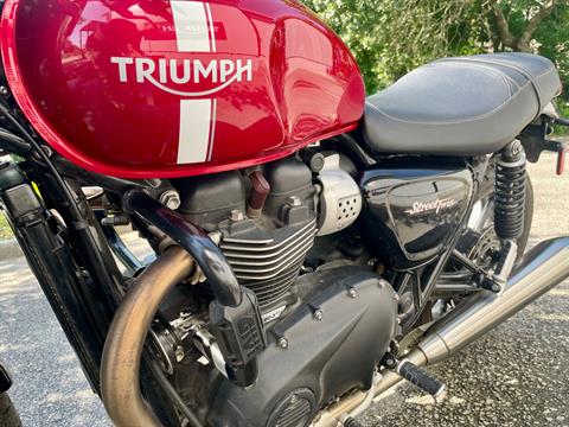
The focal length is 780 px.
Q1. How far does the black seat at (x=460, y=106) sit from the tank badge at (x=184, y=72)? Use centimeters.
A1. About 65.2 cm

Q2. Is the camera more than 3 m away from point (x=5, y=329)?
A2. No

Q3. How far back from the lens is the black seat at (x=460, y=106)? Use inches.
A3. About 60.1 in

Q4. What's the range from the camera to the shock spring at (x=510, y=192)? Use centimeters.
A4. About 169.9 cm

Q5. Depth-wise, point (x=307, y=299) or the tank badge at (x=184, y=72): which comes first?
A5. The tank badge at (x=184, y=72)

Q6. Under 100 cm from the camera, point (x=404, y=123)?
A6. No

